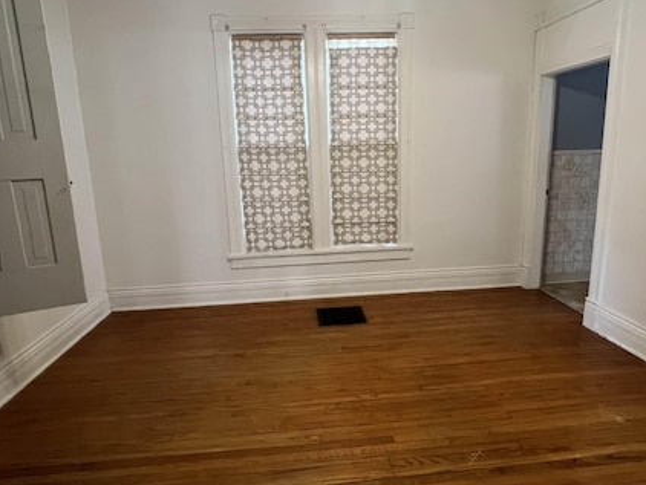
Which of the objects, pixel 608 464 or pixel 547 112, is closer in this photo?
pixel 608 464

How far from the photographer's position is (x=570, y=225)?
3.71m

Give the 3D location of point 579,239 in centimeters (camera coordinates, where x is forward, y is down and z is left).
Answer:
(376, -4, -255)

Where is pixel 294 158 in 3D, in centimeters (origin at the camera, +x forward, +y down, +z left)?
(344, -77, 25)

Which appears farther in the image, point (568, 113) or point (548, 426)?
point (568, 113)

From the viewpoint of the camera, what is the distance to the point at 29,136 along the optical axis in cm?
194

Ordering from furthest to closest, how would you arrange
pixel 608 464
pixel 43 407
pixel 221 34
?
pixel 221 34, pixel 43 407, pixel 608 464

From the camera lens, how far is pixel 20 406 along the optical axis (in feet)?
7.45

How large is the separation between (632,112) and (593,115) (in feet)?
4.25

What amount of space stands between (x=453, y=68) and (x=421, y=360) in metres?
2.52

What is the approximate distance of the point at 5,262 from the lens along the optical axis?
2.02m

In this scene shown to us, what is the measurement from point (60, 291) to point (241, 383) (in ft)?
3.74

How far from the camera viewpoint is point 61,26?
2.95 metres

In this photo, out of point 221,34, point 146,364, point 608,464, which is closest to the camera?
point 608,464

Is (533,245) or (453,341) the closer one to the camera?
(453,341)

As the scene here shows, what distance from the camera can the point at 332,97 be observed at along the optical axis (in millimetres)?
3364

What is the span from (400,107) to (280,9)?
51.3 inches

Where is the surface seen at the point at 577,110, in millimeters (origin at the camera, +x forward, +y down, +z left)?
(3518, -1241, -2396)

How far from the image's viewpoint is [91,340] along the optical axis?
305 cm

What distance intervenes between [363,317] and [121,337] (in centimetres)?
193

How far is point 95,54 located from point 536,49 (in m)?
3.76

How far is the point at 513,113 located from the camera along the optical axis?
3469 mm

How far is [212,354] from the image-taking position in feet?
9.05
